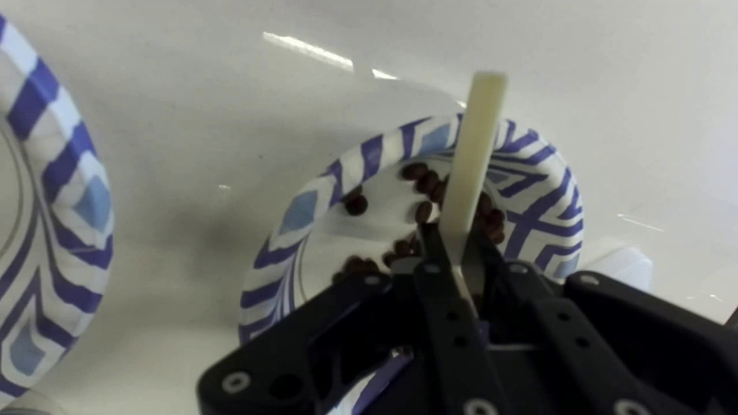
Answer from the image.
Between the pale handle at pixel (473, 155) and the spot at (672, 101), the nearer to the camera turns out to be the pale handle at pixel (473, 155).
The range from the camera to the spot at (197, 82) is 5 inches.
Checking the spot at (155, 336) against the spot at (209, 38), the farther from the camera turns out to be the spot at (155, 336).
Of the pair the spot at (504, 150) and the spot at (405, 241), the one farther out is the spot at (405, 241).
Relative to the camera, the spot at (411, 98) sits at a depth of 7 inches.
